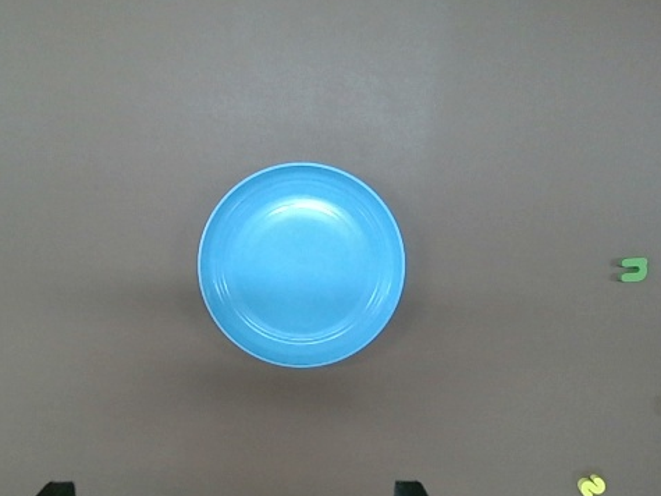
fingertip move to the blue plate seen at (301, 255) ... 0.04 metres right, 0.06 metres up and 0.37 metres forward.
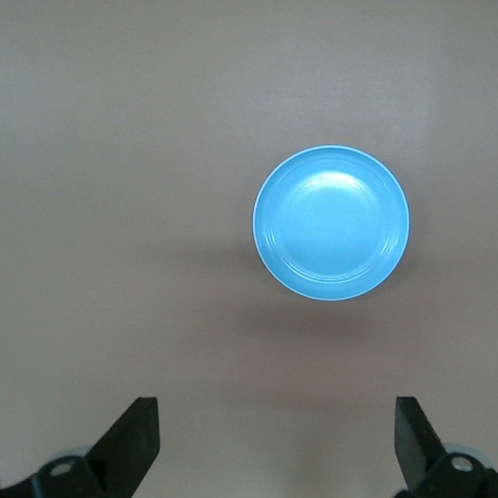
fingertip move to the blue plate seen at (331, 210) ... 0.05 metres right, 0.09 metres up and 0.37 metres forward.
